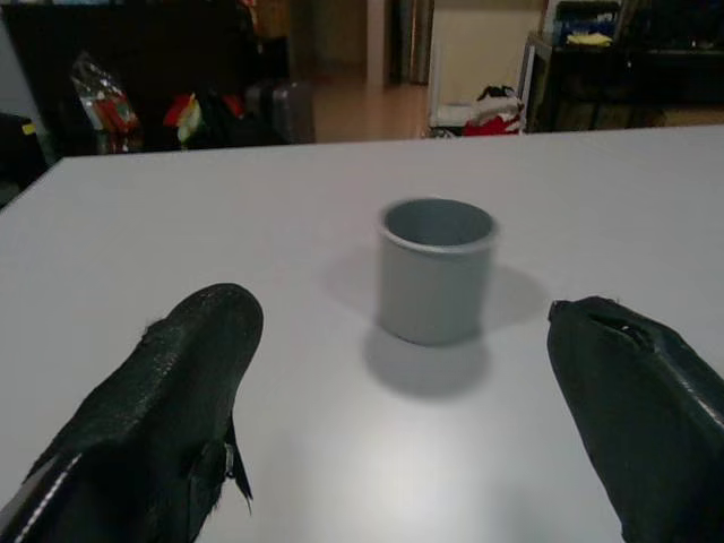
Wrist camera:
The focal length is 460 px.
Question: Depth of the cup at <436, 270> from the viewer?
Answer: 0.278 m

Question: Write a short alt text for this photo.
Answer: A plain grey cup stands on a white table between two dark gripper fingers.

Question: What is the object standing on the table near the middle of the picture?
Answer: A grey cup

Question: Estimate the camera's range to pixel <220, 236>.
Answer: 0.449 m

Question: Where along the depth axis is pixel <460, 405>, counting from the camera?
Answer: 0.274 m

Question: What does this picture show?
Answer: It shows a gripper's two dark fingers reaching over a white tabletop toward a grey cup, with a dim, cluttered room behind.

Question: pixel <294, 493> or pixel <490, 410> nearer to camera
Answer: pixel <294, 493>

